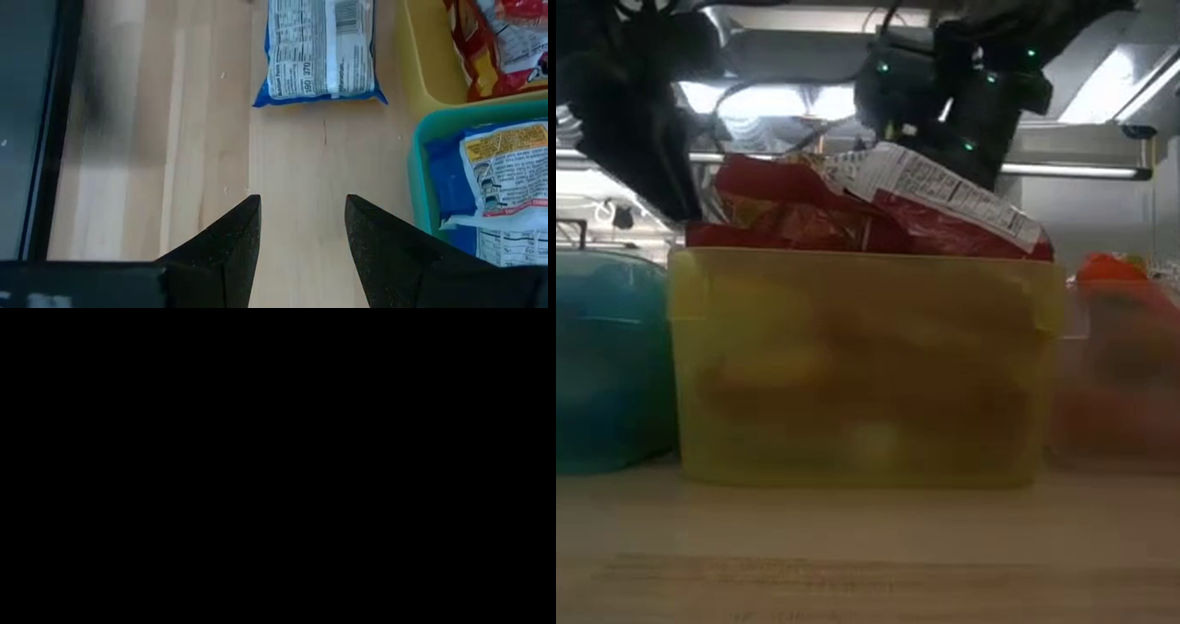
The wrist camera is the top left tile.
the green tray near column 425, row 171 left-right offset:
right 9.3 cm
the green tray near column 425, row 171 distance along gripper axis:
8.1 cm
